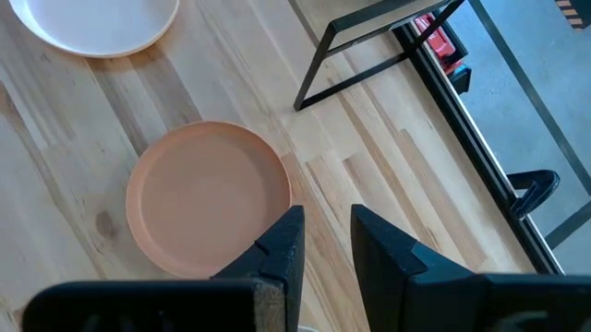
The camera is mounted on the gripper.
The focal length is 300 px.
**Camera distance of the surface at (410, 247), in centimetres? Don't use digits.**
Seven centimetres

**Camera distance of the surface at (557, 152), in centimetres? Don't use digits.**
One hundred fifty-eight centimetres

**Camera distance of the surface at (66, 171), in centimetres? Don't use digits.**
Thirty-four centimetres

